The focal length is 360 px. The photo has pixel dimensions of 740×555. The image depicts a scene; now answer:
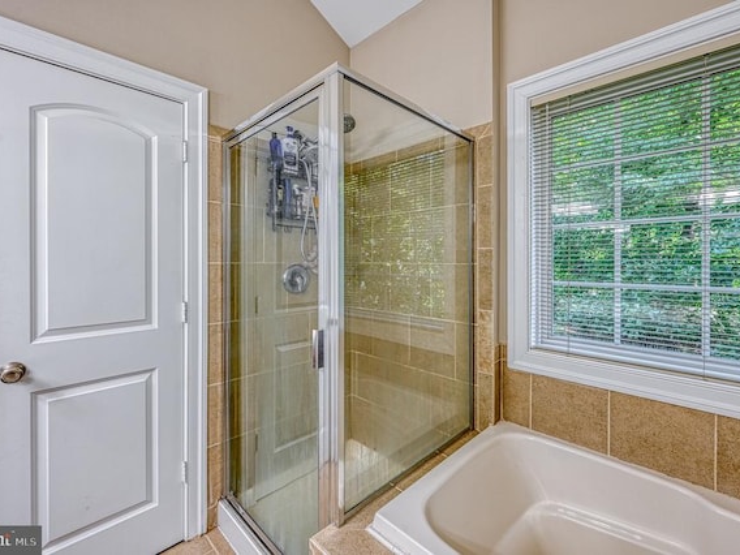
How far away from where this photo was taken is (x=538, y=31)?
1.58m

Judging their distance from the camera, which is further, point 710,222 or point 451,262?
point 451,262

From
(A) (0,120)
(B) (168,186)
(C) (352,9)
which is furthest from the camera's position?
(C) (352,9)

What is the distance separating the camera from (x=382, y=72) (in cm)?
216

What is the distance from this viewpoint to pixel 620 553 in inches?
50.6

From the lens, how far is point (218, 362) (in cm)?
173

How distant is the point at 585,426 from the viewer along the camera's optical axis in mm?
1490

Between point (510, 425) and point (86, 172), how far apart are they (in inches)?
81.6

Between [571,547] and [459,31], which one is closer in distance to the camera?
[571,547]

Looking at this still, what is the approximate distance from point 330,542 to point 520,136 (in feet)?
5.75

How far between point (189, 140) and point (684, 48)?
6.40 ft

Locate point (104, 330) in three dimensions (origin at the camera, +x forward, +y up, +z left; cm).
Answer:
(143, -21, 106)

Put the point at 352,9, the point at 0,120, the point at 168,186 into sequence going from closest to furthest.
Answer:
the point at 0,120, the point at 168,186, the point at 352,9

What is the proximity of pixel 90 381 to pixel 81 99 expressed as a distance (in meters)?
1.07

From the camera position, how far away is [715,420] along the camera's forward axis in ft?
4.02

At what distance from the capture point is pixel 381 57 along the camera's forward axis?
2164mm

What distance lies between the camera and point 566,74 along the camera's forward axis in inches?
58.8

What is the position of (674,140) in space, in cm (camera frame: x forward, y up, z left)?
(130, 50, -110)

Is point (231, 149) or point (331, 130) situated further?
point (231, 149)

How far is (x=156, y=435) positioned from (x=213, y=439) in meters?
0.25

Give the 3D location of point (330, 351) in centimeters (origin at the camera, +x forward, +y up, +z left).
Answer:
(121, -25, 13)

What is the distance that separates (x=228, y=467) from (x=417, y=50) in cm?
237

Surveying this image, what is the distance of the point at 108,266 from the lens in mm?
1422
